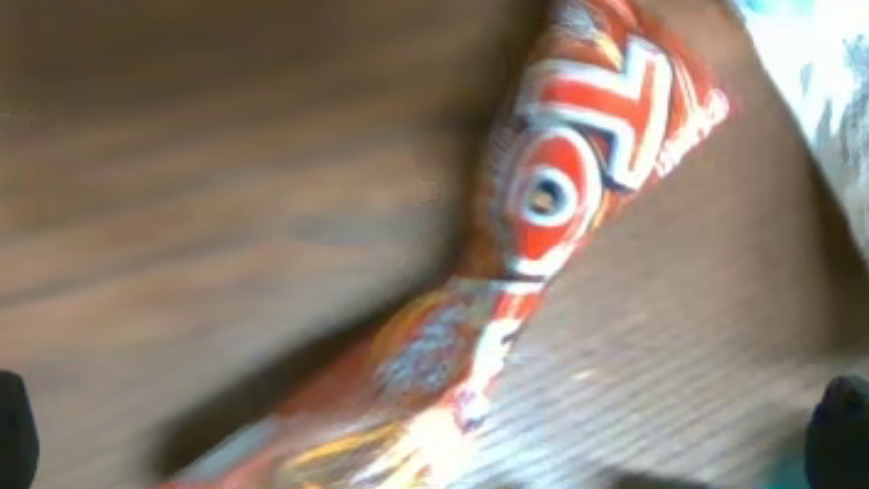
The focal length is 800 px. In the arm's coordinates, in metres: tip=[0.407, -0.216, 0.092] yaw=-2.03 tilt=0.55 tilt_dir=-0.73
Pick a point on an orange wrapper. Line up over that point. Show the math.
Orange wrapper: at (570, 227)
Going straight down, the gripper lands at: (345, 310)
Offset right in the picture ≈ 0.047 m
Offset up in the picture ≈ 0.021 m
Picture right, in the arm's axes = (cos(yaw), sin(yaw)) = (cos(-2.03), sin(-2.03)) = (-0.443, -0.896)
Picture up, in the arm's axes = (-sin(yaw), cos(yaw)) = (0.896, -0.443)
Move = offset right * picture right + offset up * picture up = 0.047 * (-0.443, -0.896) + 0.021 * (0.896, -0.443) = (-0.002, -0.051) m
Goal = tip + move = (0.407, -0.216) + (-0.002, -0.051) = (0.405, -0.267) m
Length of the move = sqrt((-0.002)^2 + (-0.051)^2) = 0.051 m
Lined up already (within 0.02 m)? 0.051 >= 0.02, so no
